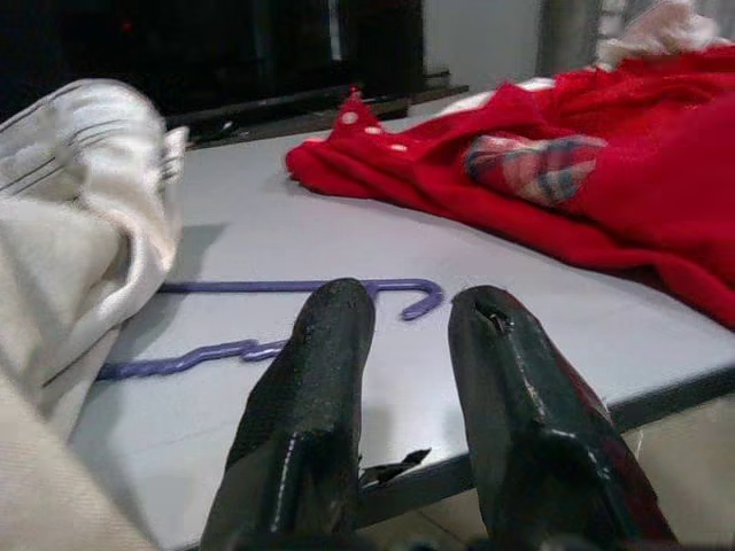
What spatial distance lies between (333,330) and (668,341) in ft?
0.574

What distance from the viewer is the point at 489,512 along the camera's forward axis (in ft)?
0.240

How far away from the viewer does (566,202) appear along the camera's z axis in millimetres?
261

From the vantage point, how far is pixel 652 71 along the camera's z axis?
0.558 meters

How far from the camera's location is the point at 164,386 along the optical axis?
194mm

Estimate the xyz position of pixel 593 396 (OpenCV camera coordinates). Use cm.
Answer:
(3.2, 1.6, 6.7)

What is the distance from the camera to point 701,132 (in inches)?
8.54

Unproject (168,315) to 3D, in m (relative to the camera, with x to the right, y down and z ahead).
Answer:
(-0.107, 0.015, 0.248)

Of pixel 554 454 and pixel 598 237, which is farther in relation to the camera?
pixel 598 237

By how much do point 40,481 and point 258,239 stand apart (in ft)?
0.811

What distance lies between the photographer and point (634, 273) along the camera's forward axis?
0.240 meters

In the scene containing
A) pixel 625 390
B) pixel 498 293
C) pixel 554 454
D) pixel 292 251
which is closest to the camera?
pixel 554 454

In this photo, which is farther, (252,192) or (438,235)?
(252,192)

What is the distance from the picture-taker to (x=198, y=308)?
0.252 m

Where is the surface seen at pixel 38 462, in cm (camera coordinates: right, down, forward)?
(-7.4, 3.9, 10.4)

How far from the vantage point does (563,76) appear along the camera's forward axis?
56.6 centimetres

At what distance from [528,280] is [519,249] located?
3.9 cm

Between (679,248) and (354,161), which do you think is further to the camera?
(354,161)

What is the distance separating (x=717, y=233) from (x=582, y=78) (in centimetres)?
42.4

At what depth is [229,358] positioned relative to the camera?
20.8 centimetres

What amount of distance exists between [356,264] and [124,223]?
12.7cm

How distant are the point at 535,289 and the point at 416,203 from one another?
0.143 m

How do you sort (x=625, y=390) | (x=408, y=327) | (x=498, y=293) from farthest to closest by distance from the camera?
(x=408, y=327) → (x=625, y=390) → (x=498, y=293)
